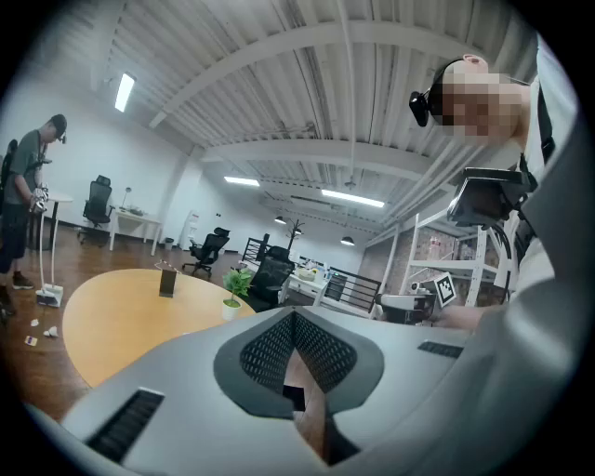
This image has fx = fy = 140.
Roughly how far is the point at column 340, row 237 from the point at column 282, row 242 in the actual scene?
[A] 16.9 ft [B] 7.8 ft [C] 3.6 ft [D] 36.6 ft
B
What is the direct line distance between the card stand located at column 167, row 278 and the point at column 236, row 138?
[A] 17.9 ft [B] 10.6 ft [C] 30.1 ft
B
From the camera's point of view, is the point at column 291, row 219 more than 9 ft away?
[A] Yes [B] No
A
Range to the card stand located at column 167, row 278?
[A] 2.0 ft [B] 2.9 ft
A
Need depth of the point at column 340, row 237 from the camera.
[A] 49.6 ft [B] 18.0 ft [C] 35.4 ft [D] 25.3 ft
B
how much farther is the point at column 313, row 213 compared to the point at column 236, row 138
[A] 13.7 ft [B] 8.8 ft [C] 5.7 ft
B
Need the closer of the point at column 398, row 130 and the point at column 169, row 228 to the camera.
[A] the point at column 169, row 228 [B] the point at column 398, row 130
B
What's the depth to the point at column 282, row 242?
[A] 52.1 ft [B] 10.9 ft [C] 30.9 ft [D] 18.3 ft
D
